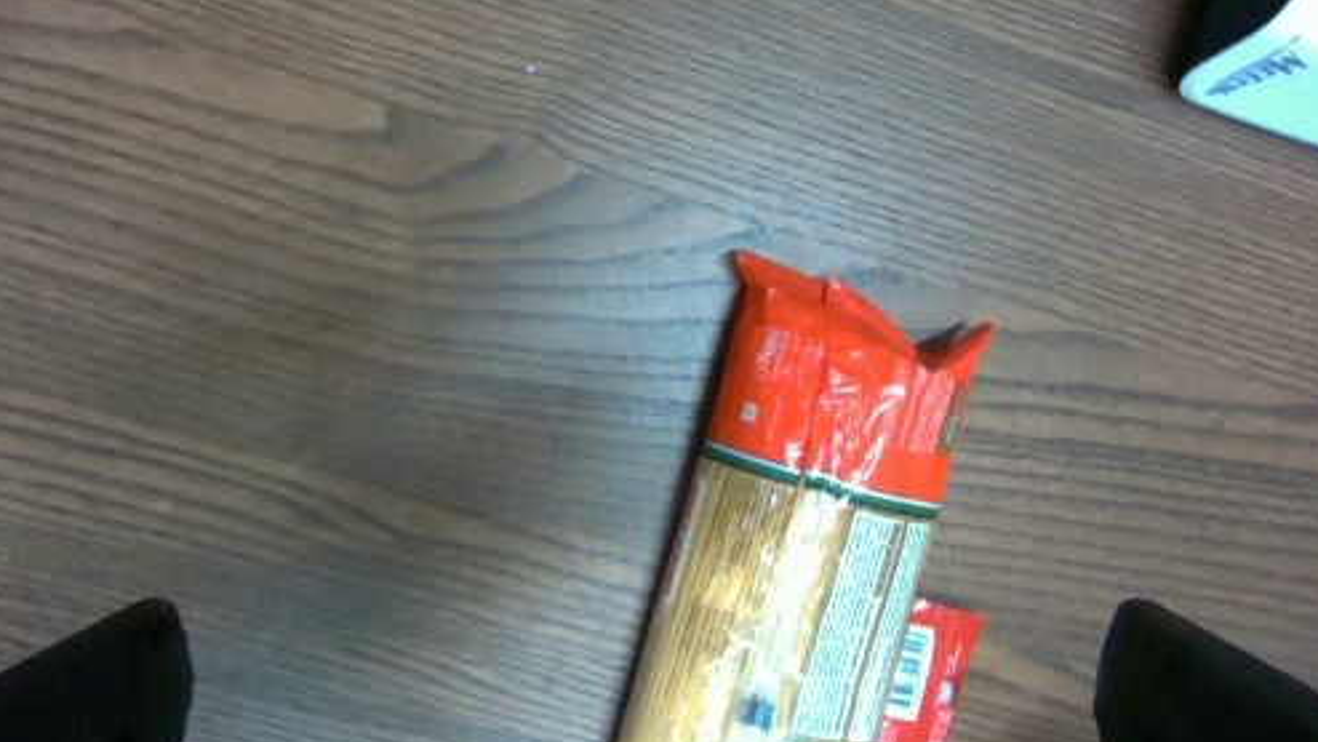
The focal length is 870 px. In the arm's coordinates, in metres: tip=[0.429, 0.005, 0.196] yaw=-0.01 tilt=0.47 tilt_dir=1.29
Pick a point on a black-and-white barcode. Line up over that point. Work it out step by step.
Black-and-white barcode: pixel (921, 636)
Where the gripper would land: (544, 441)
Gap right in the image ≈ 0.133 m
Gap up in the image ≈ -0.068 m
Image right, in the arm's axes = (cos(yaw), sin(yaw)) = (cos(-0.01), sin(-0.01)) = (1.000, -0.010)
Image up, in the arm's axes = (-sin(yaw), cos(yaw)) = (0.010, 1.000)
Move = gap right * image right + gap up * image up = 0.133 * (1.000, -0.010) + (-0.068) * (0.010, 1.000) = (0.132, -0.069) m
Goal = tip + move = (0.429, 0.005) + (0.132, -0.069) = (0.561, -0.064) m
Distance to move = sqrt(0.132^2 + (-0.069)^2) = 0.149 m
Lined up before moving (within 0.02 m)? 0.149 >= 0.02, so no
